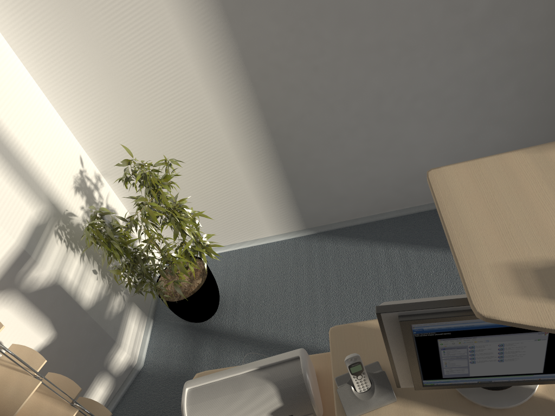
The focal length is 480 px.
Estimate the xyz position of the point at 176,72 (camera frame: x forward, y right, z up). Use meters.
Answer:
(2.41, -0.51, 0.68)

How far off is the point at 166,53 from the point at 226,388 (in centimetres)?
160

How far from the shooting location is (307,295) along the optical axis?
2.83 metres

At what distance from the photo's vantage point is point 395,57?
2349 millimetres

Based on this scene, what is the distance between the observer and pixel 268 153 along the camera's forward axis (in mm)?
2755

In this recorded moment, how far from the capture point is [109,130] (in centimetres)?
265

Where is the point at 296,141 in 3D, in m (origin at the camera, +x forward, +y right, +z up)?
(2.70, 0.11, 0.37)

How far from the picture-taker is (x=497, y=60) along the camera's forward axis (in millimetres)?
2360

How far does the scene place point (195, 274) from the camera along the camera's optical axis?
2794mm

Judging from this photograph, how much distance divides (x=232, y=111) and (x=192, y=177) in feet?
1.75

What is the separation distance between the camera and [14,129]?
2236 mm

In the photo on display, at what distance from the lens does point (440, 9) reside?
2.19 metres

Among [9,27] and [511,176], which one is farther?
[9,27]

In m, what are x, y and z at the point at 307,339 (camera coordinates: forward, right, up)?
(2.62, 0.16, -0.72)

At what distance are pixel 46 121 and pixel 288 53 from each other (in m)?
1.29

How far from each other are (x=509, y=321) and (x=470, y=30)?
6.04 feet

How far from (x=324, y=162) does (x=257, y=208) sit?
1.80 feet

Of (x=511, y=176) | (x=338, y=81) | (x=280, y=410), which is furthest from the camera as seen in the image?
(x=338, y=81)

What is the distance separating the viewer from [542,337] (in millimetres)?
1081

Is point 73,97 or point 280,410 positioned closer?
point 280,410

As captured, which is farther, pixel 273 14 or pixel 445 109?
pixel 445 109

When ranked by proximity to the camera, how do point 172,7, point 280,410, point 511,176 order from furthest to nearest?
point 172,7 > point 280,410 > point 511,176

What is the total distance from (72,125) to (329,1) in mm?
1511
